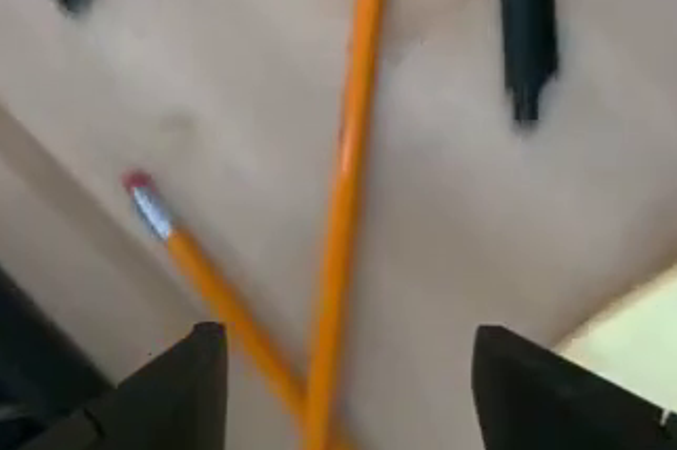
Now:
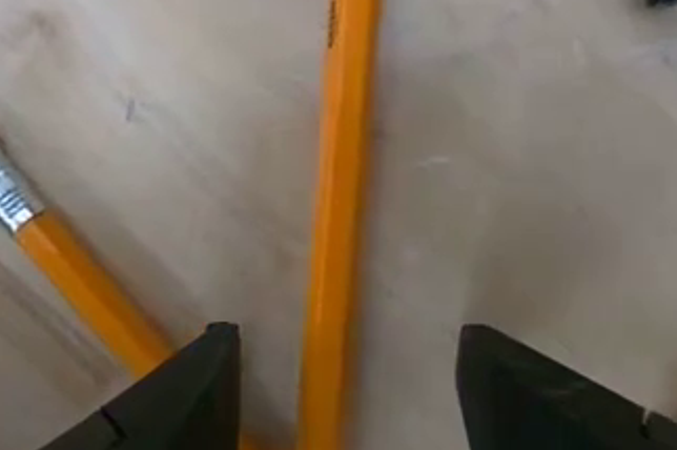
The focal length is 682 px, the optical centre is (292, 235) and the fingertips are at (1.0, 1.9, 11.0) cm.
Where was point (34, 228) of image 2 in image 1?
[172, 235]
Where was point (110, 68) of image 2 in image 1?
[218, 148]
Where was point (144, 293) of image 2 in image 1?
[228, 272]
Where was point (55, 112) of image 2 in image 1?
[186, 171]
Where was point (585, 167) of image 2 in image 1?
[483, 210]
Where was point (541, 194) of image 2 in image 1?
[458, 224]
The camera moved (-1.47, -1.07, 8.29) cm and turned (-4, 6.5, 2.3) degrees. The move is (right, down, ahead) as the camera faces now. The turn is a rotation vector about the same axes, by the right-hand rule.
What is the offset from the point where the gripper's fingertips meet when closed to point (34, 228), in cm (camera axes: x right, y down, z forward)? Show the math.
Same point in image 1: (172, 235)
Lens distortion: small
Without the rotation = (172, 235) rotated by (4, -6.5, -2.3) degrees = (89, 193)
Parallax in x = 89 - 34 = 55 px
Pixels from centre = 89 - 292 = -203 px
Depth = (focal length × move right - pixels from centre × move ahead) / parallax = (682 × (-1.47) - (-203) × 8.29) / 55 = (-1002.54 - (-1682.87)) / 55 = 680.33 / 55 = 12.4 cm
Right of the camera = (x - centre x) × depth / focal length = (34 - 292) × 12.4 / 682 = -4.7 cm
Down from the camera = (y - centre y) × depth / focal length = (228 - 235) × 12.4 / 682 = -0.1 cm
From the fingertips = (right, down, depth) - fingertips = (-4.7, -0.1, 12.4) - (1.0, 1.9, 11.0) = (-5.7, -2.0, 1.4) cm
Between the fingers? no
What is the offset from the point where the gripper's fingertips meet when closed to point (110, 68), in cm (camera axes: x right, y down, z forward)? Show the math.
Same point in image 1: (218, 148)
Lens distortion: small
Without the rotation = (218, 148) rotated by (4, -6.5, -2.3) degrees = (133, 102)
Parallax in y = 102 - 68 = 34 px
Pixels from centre = 102 - 235 = -133 px
Depth = (focal length × move down - pixels from centre × move ahead) / parallax = (682 × (-1.07) - (-133) × 8.29) / 34 = (-729.74 - (-1102.57)) / 34 = 372.83 / 34 = 11.0 cm
Right of the camera = (x - centre x) × depth / focal length = (110 - 292) × 11.0 / 682 = -2.9 cm
Down from the camera = (y - centre y) × depth / focal length = (68 - 235) × 11.0 / 682 = -2.7 cm
From the fingertips = (right, down, depth) - fingertips = (-2.9, -2.7, 11.0) - (1.0, 1.9, 11.0) = (-3.9, -4.6, 0.0) cm
Between the fingers? no
